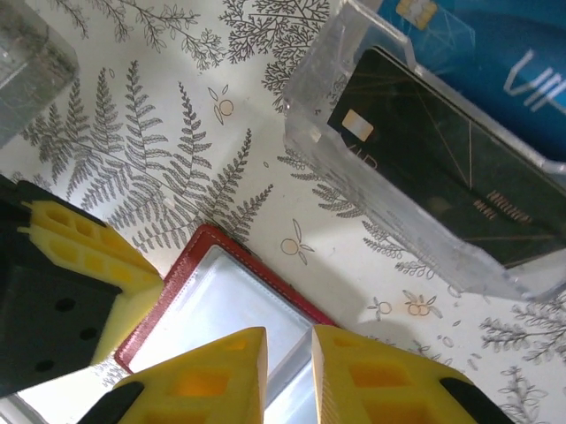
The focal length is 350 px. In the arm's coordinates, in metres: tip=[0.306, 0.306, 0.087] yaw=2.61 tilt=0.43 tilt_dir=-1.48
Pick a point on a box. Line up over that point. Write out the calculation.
Box: pixel (509, 211)
Where the gripper would land: (328, 272)
Error right in the picture: about 0.063 m
Error up in the picture: about 0.033 m
Picture right, in the arm's axes = (cos(yaw), sin(yaw)) = (cos(2.61), sin(2.61)) = (-0.862, 0.507)
Picture up, in the arm's axes = (-sin(yaw), cos(yaw)) = (-0.507, -0.862)
Move = error right * picture right + error up * picture up = 0.063 * (-0.862, 0.507) + 0.033 * (-0.507, -0.862) = (-0.071, 0.003) m
New position = tip + move = (0.306, 0.306) + (-0.071, 0.003) = (0.235, 0.309) m
Distance to move = sqrt((-0.071)^2 + 0.003^2) = 0.071 m
Lined up already (within 0.02 m)? 0.071 >= 0.02, so no
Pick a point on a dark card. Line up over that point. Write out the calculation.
Dark card: pixel (488, 194)
Where the gripper would land: (328, 272)
Error right in the picture: about 0.057 m
Error up in the picture: about 0.038 m
Picture right, in the arm's axes = (cos(yaw), sin(yaw)) = (cos(2.61), sin(2.61)) = (-0.862, 0.507)
Picture up, in the arm's axes = (-sin(yaw), cos(yaw)) = (-0.507, -0.862)
Move = error right * picture right + error up * picture up = 0.057 * (-0.862, 0.507) + 0.038 * (-0.507, -0.862) = (-0.068, -0.004) m
New position = tip + move = (0.306, 0.306) + (-0.068, -0.004) = (0.238, 0.302) m
Distance to move = sqrt((-0.068)^2 + (-0.004)^2) = 0.068 m
Lined up already (within 0.02 m)? 0.068 >= 0.02, so no
